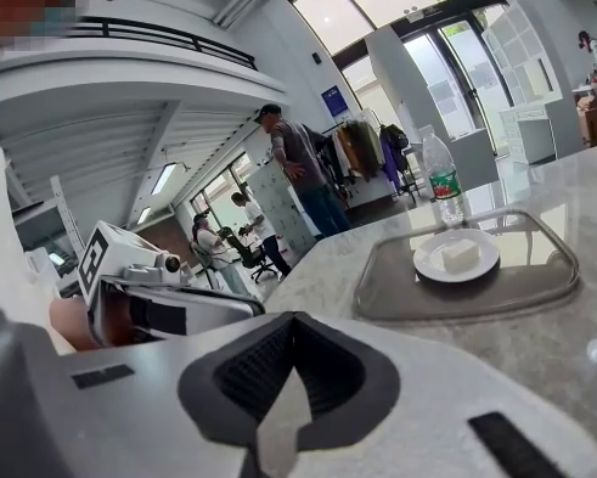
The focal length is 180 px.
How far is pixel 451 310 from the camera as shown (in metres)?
0.206

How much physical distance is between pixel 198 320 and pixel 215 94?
247.1cm

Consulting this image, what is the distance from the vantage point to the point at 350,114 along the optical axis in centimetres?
253.8

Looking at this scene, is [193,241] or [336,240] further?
[193,241]

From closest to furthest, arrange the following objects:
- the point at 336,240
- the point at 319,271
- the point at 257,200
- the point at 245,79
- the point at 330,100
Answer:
the point at 319,271 < the point at 336,240 < the point at 245,79 < the point at 330,100 < the point at 257,200

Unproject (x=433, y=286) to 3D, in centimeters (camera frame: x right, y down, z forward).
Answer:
(22.0, 8.2, 26.1)

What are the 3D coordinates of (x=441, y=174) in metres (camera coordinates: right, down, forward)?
(0.315, -0.133, 0.326)

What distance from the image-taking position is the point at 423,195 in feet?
8.050

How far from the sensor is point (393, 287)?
311 millimetres

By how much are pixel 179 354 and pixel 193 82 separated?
2256mm

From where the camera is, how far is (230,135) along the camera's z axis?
3480 millimetres

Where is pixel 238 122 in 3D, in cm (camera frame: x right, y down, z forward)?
(-120.2, -233.1, 313.2)

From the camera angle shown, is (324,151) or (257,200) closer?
(324,151)

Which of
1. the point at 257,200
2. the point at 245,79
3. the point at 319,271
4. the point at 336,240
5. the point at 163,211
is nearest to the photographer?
the point at 319,271

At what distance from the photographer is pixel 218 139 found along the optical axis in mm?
3336

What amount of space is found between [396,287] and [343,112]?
3.175 metres

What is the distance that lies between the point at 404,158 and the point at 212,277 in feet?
10.972

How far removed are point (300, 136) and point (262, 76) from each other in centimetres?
195.7

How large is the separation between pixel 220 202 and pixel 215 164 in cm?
97.5

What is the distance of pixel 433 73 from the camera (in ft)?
6.025

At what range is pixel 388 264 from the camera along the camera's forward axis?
376 millimetres

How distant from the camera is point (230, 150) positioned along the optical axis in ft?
12.183

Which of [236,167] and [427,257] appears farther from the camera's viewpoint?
[236,167]
